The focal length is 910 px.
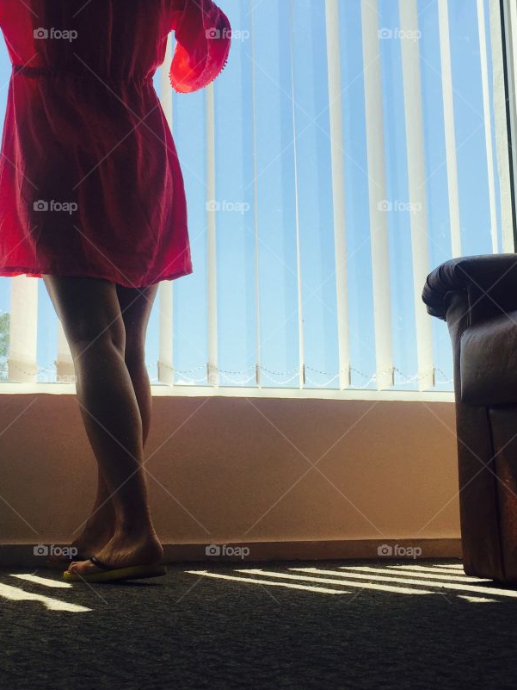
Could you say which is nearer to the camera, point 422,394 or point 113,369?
point 113,369

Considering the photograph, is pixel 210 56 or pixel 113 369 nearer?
pixel 113 369

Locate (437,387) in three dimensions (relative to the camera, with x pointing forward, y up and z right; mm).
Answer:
(2354, -108, 458)

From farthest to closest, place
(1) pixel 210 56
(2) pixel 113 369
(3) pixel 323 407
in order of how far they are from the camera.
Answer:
1. (3) pixel 323 407
2. (1) pixel 210 56
3. (2) pixel 113 369

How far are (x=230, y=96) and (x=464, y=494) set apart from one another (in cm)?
115

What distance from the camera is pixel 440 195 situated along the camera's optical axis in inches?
96.2

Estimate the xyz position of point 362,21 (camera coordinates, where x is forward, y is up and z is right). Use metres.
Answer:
(2.43, 0.87, 0.28)

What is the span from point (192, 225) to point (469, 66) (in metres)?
0.95

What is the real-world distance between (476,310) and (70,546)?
0.90 meters

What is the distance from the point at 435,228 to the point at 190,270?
2.99 ft

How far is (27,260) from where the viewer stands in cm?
158

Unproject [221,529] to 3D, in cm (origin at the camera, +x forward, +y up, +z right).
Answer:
(208, -42, -9)

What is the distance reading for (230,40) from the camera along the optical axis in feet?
6.12

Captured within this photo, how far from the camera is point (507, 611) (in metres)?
1.24

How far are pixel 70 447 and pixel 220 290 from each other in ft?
1.74

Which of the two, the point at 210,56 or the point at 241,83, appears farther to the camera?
the point at 241,83

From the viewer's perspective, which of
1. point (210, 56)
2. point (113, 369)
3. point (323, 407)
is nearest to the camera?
point (113, 369)

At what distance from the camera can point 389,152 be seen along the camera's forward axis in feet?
7.90

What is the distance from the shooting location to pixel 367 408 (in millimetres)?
2243

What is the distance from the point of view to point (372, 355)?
2332mm

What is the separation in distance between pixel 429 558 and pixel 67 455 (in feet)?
2.92

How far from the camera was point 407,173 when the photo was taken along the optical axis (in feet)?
7.92

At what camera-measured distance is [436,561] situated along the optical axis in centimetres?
215
